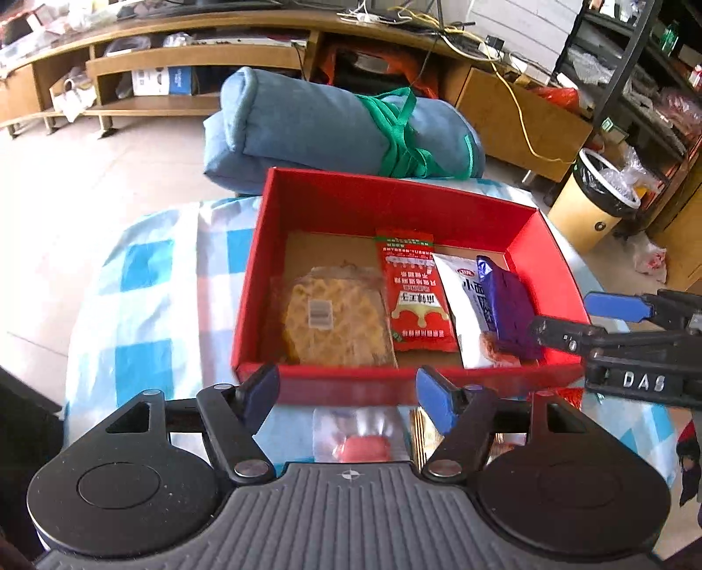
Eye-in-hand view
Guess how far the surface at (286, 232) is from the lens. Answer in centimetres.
Estimated at 29.8 centimetres.
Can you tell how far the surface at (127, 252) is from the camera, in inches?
10.2 inches or so.
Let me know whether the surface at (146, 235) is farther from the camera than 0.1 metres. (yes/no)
Yes
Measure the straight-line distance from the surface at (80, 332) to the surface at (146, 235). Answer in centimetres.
Roughly 11.4 centimetres in a straight line.
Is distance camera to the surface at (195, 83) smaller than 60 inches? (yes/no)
Yes
